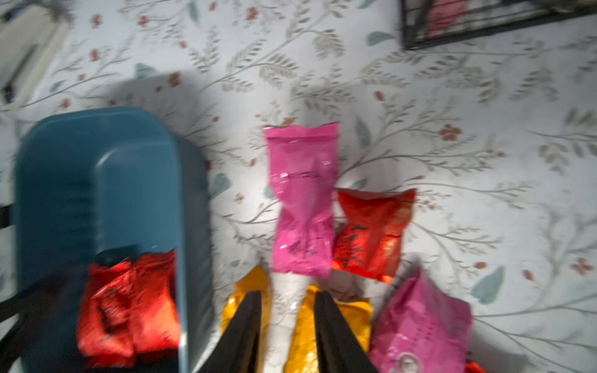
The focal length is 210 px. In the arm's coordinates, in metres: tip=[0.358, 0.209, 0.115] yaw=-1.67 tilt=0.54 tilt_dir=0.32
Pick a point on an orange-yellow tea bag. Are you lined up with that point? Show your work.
Orange-yellow tea bag: pixel (357, 311)
Where the gripper would land: (312, 256)
Error right in the picture ~ 0.035 m
Error up in the picture ~ -0.045 m
Picture right, in the arm's axes = (cos(yaw), sin(yaw)) = (cos(-1.67), sin(-1.67)) = (-0.099, -0.995)
Picture up, in the arm's axes = (-sin(yaw), cos(yaw)) = (0.995, -0.099)
Move = error right * picture right + error up * picture up = 0.035 * (-0.099, -0.995) + (-0.045) * (0.995, -0.099) = (-0.048, -0.030) m
Target = tip + move = (0.358, 0.209) + (-0.048, -0.030) = (0.310, 0.179) m
Length of the move = sqrt((-0.048)**2 + (-0.030)**2) = 0.057 m
Lined up (within 0.02 m)? 0.057 >= 0.02, so no
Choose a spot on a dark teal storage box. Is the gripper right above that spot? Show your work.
Dark teal storage box: pixel (113, 180)
Where the gripper would land: (312, 256)
Error right in the picture ~ -0.242 m
Error up in the picture ~ 0.055 m
Picture right, in the arm's axes = (cos(yaw), sin(yaw)) = (cos(-1.67), sin(-1.67)) = (-0.099, -0.995)
Picture up, in the arm's axes = (-sin(yaw), cos(yaw)) = (0.995, -0.099)
Move = error right * picture right + error up * picture up = -0.242 * (-0.099, -0.995) + 0.055 * (0.995, -0.099) = (0.079, 0.235) m
Target = tip + move = (0.358, 0.209) + (0.079, 0.235) = (0.437, 0.444) m
Length of the move = sqrt(0.079**2 + 0.235**2) = 0.248 m
Lined up (within 0.02 m)? 0.248 >= 0.02, so no
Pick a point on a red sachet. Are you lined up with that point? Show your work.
Red sachet: pixel (104, 339)
Where the gripper would land: (312, 256)
Error right in the picture ~ -0.203 m
Error up in the picture ~ -0.092 m
Picture right, in the arm's axes = (cos(yaw), sin(yaw)) = (cos(-1.67), sin(-1.67)) = (-0.099, -0.995)
Picture up, in the arm's axes = (-sin(yaw), cos(yaw)) = (0.995, -0.099)
Move = error right * picture right + error up * picture up = -0.203 * (-0.099, -0.995) + (-0.092) * (0.995, -0.099) = (-0.071, 0.211) m
Target = tip + move = (0.358, 0.209) + (-0.071, 0.211) = (0.287, 0.420) m
Length of the move = sqrt((-0.071)**2 + 0.211**2) = 0.223 m
Lined up (within 0.02 m)? 0.223 >= 0.02, so no
